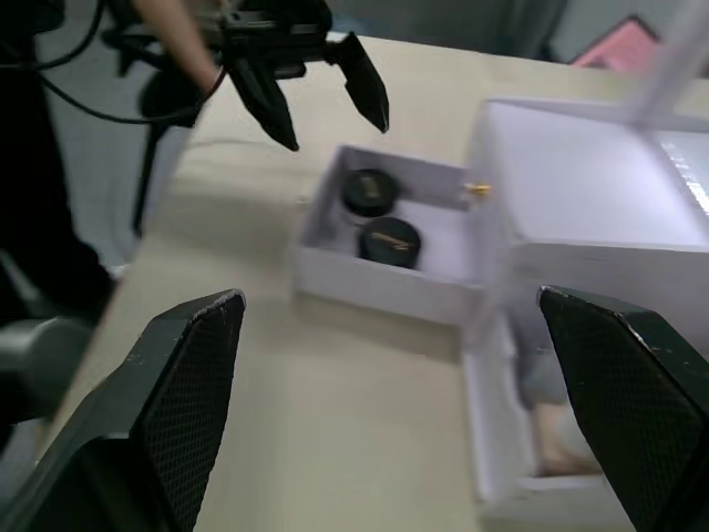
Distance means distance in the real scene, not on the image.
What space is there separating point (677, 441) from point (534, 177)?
9.31 inches

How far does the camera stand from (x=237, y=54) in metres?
0.279

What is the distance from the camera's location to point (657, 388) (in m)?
0.065

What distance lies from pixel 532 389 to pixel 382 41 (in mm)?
604

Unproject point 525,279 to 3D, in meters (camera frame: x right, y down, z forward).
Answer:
(0.100, 0.010, 0.256)

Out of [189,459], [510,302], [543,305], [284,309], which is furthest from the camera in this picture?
[284,309]

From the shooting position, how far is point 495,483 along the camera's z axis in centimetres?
23.9

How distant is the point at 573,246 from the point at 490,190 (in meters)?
0.071

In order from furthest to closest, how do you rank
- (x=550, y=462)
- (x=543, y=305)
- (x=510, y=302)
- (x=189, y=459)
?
1. (x=510, y=302)
2. (x=550, y=462)
3. (x=543, y=305)
4. (x=189, y=459)

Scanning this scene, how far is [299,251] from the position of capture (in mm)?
311

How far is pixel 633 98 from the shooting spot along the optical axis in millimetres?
334

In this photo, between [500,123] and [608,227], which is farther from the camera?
[500,123]

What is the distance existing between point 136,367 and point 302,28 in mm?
289

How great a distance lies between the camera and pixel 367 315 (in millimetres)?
339

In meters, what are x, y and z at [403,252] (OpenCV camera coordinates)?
(0.036, -0.008, 0.333)

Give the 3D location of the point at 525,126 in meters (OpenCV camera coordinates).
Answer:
(0.124, -0.100, 0.317)

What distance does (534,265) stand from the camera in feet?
0.810

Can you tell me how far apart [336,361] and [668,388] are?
0.852 ft

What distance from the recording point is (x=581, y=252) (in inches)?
9.33

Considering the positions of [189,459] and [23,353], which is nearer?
[189,459]

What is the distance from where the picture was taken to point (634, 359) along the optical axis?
0.229 feet

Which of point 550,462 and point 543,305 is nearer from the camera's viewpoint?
point 543,305
